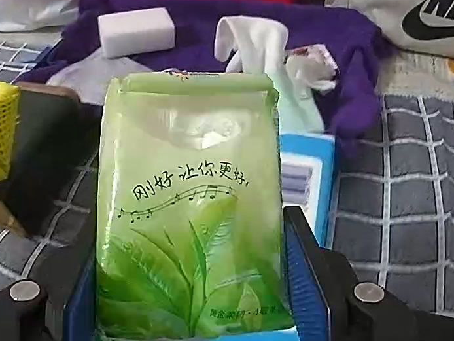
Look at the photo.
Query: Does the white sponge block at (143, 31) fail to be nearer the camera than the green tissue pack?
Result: Yes.
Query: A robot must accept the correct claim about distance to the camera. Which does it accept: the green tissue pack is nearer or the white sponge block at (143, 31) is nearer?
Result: The green tissue pack is nearer.
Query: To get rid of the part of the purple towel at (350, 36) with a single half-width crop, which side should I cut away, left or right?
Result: Right.
